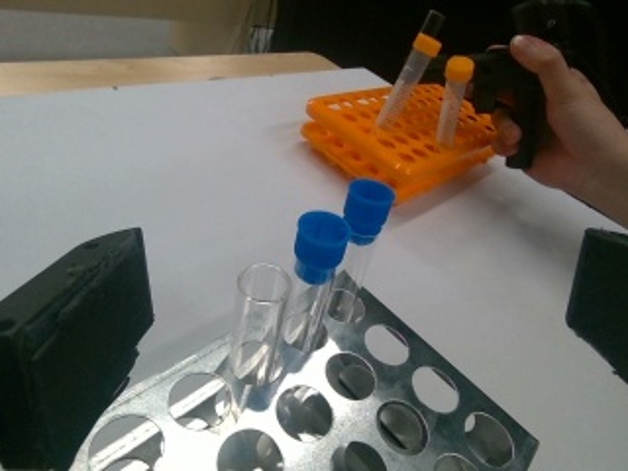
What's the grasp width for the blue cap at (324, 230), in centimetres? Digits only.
1.4
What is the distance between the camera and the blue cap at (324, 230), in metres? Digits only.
0.129
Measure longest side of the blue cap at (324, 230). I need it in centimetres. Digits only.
2.2
